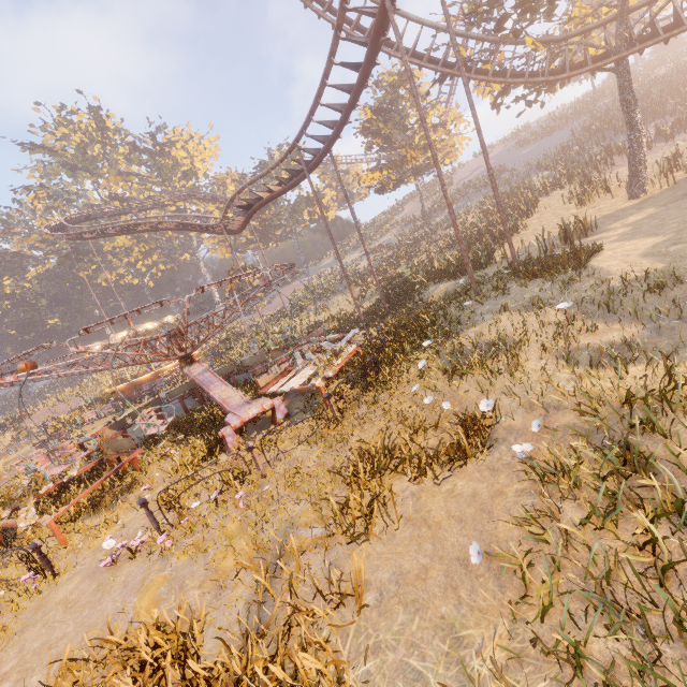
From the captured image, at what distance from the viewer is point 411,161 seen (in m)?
35.0

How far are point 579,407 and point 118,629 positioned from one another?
678 centimetres

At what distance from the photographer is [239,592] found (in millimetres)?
4254

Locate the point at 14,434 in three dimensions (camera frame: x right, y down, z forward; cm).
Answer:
(-3328, 918, 3475)

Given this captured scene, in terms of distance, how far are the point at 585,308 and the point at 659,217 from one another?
922 centimetres

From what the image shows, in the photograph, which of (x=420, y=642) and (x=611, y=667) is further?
(x=420, y=642)

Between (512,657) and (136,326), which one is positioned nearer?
(512,657)

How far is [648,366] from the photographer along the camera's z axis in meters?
5.07

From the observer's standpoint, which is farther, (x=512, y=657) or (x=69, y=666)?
(x=69, y=666)

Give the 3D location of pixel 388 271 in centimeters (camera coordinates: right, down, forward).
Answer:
(428, -696, 3300)

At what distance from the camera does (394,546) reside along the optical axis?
4.04m

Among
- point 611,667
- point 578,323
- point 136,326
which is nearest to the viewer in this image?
point 611,667

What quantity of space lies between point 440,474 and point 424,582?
1.85m

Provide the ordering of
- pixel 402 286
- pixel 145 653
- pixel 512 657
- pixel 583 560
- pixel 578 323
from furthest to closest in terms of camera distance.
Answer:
1. pixel 402 286
2. pixel 578 323
3. pixel 145 653
4. pixel 583 560
5. pixel 512 657

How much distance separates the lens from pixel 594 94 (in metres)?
47.1

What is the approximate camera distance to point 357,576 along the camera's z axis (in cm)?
346

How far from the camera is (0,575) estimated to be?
21.7 ft

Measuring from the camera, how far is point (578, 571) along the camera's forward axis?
9.17ft

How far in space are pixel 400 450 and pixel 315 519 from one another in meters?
1.64

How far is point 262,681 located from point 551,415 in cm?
473

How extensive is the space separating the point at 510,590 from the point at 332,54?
16.7 m

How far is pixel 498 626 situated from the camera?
111 inches

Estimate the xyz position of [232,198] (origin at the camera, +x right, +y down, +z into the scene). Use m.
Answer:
(-6.55, -8.57, 20.25)
